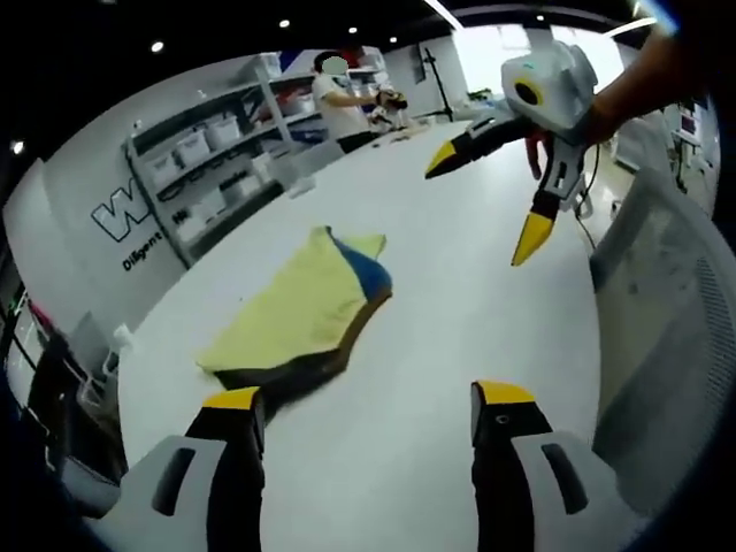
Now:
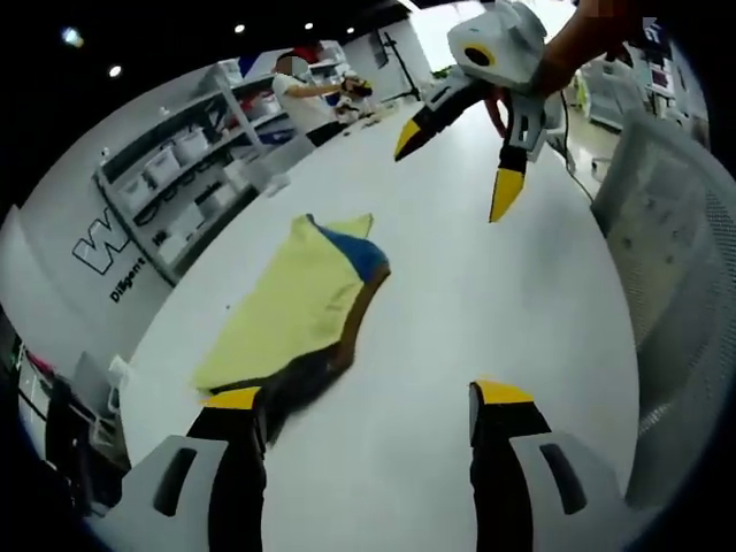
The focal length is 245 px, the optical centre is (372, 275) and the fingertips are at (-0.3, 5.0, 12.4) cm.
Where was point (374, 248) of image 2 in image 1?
[381, 270]
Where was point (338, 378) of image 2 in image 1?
[332, 379]
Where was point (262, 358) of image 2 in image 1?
[266, 352]
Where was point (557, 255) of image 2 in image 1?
[547, 296]
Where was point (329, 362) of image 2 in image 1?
[326, 364]
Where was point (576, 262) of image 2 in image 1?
[563, 302]
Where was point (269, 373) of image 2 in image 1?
[271, 366]
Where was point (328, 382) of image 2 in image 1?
[322, 381]
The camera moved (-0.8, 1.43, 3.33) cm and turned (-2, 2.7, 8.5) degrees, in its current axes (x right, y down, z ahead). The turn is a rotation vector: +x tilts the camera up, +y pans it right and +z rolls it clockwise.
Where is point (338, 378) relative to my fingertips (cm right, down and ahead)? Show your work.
In image 1: (332, 379)
Lens distortion: small
Corrected for the turn = (332, 379) rotated by (2, -2.7, -8.5) degrees = (336, 375)
Parallax in y = 375 − 378 = -3 px, too small to triangulate
Estimated depth ≈ 22.2 cm
Right of the camera ≈ -3.3 cm
Down from the camera ≈ 10.1 cm
From the fingertips = (right, down, depth) − fingertips = (-3.3, 10.1, 22.2) − (-0.3, 5.0, 12.4) = (-3.0, 5.1, 9.8) cm
Would the fingertips close on that exact spot? no
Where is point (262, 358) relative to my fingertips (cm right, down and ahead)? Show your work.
In image 1: (266, 352)
Lens distortion: too large to triangulate
Estimated depth ≈ 26.9 cm
Right of the camera ≈ -13.6 cm
Down from the camera ≈ 10.3 cm
From the fingertips = (right, down, depth) − fingertips = (-13.6, 10.3, 26.9) − (-0.3, 5.0, 12.4) = (-13.3, 5.3, 14.5) cm
Would the fingertips close on that exact spot? no
